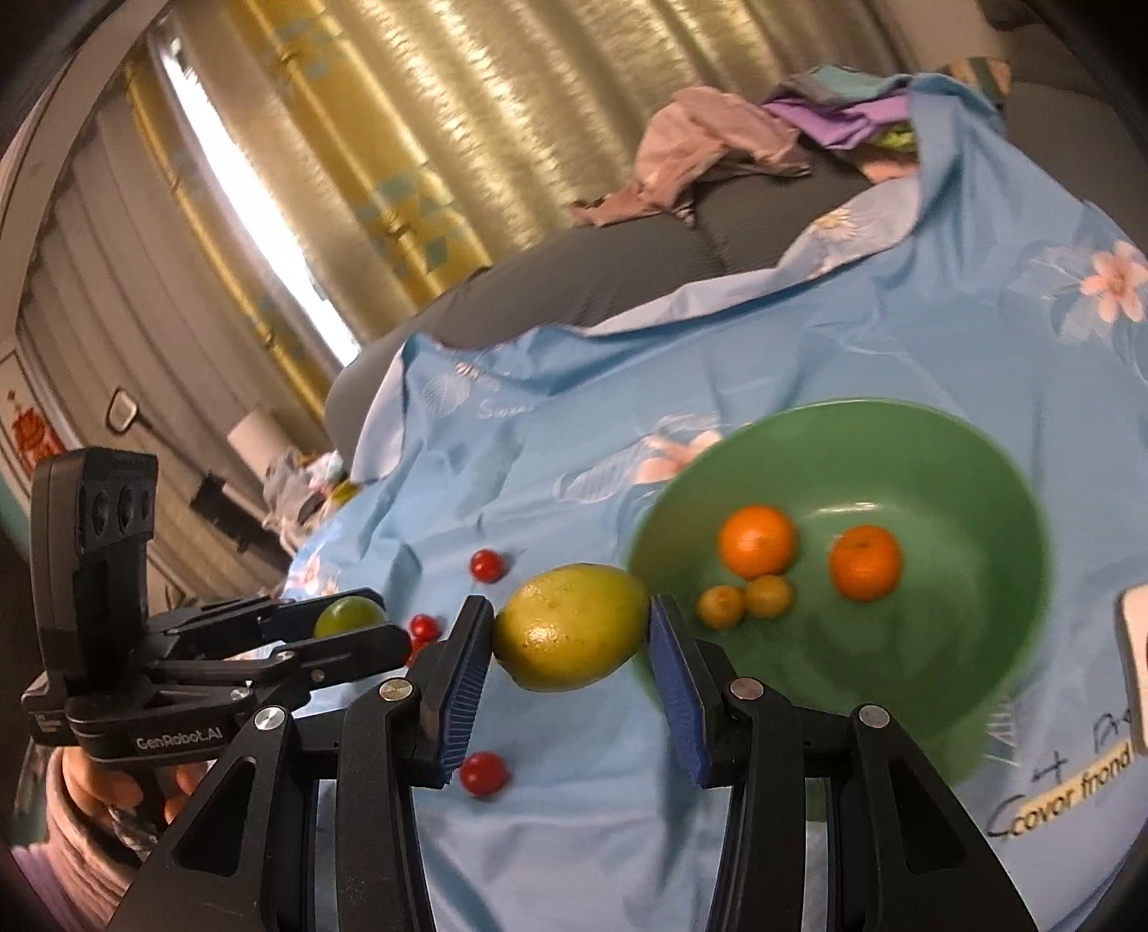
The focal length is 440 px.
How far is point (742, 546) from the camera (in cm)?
23.9
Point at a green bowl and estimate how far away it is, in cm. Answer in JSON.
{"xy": [934, 652], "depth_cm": 15.2}
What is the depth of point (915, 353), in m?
0.314
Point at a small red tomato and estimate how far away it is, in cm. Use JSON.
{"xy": [484, 771], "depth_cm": 21.7}
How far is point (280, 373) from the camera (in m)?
1.147
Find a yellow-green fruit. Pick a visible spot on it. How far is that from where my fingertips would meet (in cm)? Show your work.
Where the fingertips would meet: pixel (575, 613), depth ~ 12.9 cm
Yellow-green fruit: pixel (572, 626), depth ~ 10.4 cm
Forward = object depth - fingertip depth = 10.4 - 12.9 = -2.5 cm
Right of the fingertips ~ -0.1 cm
Down from the fingertips ~ -0.4 cm
Straight-line distance = sqrt(forward**2 + right**2 + down**2) = sqrt((-2.5)**2 + (-0.1)**2 + (-0.4)**2) = 2.5 cm
